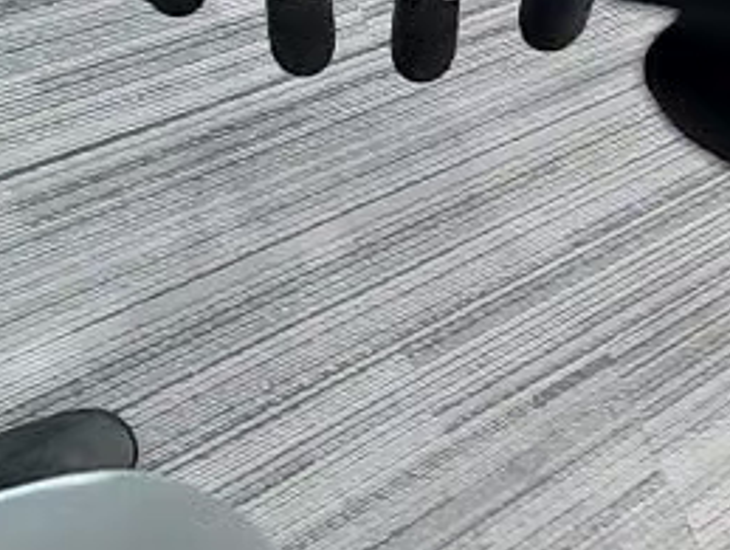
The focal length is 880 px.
What distance separates the surface at (136, 441) from the camera in cm? Number only.
Answer:
61.4
So how far is the surface at (494, 345) from the surface at (131, 418) in cm? Number only.
Answer:
28.6
what depth is the surface at (238, 190) at
Report lengths in cm. Number only.
Answer:
66.0
From where this photo was taken, how far away is the surface at (494, 345) in cm? Number only.
Answer:
72.3
What depth would a depth sensor at the camera report for the surface at (274, 314) in cm? Number only.
Answer:
65.8
Let me know whether the surface at (263, 362) is farther from the camera than 100 centimetres. (Y/N)
Answer:
N
Less than 100 centimetres between the lens and the surface at (74, 133)? (Y/N)
Answer:
Y
how far away is the surface at (131, 418) from the camera in this shot
Report lengths in cm. Number only.
Answer:
61.7
